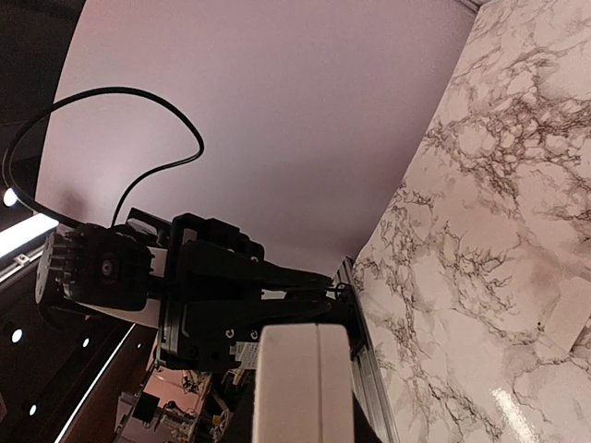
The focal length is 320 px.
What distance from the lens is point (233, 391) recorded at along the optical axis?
127.91 inches

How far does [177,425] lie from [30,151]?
9.651 ft

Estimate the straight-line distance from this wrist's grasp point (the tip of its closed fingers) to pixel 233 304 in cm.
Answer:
7.8

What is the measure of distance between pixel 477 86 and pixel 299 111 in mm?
381

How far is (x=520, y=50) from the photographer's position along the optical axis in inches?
13.77

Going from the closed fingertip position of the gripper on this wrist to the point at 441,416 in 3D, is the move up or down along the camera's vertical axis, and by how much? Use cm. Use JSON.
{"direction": "down", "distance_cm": 15.3}

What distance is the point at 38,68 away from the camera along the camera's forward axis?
6.223 ft

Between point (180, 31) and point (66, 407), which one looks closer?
point (180, 31)

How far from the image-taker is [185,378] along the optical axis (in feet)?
11.50

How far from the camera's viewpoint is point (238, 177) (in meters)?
0.73

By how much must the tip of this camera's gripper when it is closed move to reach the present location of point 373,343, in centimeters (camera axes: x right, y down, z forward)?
(13.4, 14.8, 37.8)

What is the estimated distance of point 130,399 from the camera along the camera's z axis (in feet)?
9.55

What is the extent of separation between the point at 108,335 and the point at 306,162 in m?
5.11

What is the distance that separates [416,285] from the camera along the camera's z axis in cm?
43.4

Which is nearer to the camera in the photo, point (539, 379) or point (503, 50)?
point (539, 379)

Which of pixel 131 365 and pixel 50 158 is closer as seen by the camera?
pixel 50 158

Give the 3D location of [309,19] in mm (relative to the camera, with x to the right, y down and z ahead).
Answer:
(49, -449, 620)

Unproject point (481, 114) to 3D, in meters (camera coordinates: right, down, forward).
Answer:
(0.307, -0.165, 0.422)

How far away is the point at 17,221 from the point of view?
22.86 inches

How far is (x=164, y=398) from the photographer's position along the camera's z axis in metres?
3.09

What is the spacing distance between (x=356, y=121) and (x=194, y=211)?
0.44 meters

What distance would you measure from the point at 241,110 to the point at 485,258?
57.5 cm

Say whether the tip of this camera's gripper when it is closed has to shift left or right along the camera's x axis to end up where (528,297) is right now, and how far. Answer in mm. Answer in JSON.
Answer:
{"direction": "right", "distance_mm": 219}

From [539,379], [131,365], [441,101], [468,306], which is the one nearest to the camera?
[539,379]

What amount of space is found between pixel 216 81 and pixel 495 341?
2.304 feet

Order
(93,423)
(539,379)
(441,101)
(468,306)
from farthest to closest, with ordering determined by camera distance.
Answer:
1. (93,423)
2. (441,101)
3. (468,306)
4. (539,379)

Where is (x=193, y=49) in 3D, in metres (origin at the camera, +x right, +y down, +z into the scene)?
(-0.219, -0.393, 0.644)
